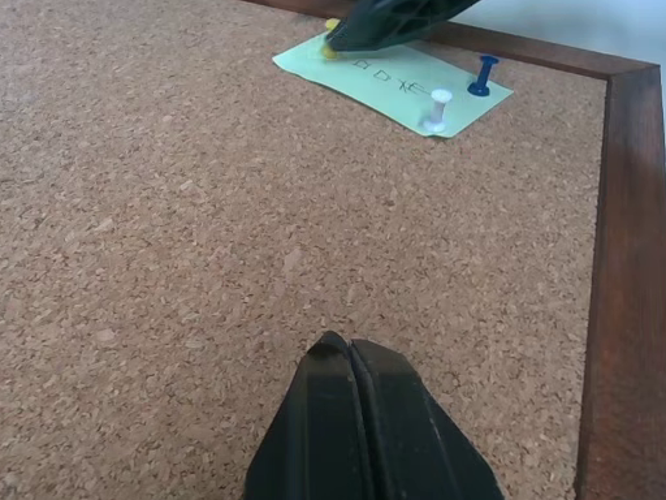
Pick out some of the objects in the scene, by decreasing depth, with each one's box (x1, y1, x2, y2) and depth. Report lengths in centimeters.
- green paper note: [273, 34, 511, 137], 18.5 cm
- blue push pin: [468, 55, 500, 96], 18.2 cm
- white push pin: [423, 89, 453, 133], 16.6 cm

